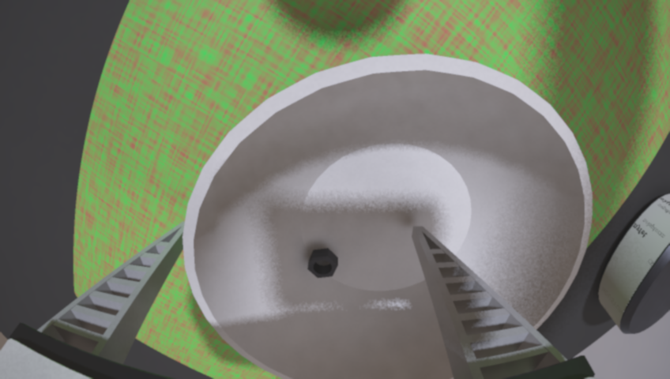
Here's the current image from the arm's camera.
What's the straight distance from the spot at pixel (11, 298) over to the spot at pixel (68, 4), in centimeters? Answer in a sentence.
Between the spot at pixel (11, 298) and the spot at pixel (68, 4), the distance is 28.7 centimeters.

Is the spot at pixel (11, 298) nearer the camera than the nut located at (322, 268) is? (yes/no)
no

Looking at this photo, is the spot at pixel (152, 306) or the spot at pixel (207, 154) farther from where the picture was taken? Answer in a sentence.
Ranking the spot at pixel (152, 306) and the spot at pixel (207, 154) by depth, the farther comes out as the spot at pixel (152, 306).

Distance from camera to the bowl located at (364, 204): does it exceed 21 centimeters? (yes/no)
no

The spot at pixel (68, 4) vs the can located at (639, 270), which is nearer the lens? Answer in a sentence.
Depth-wise, of the spot at pixel (68, 4) and the can located at (639, 270), the nearer is the spot at pixel (68, 4).

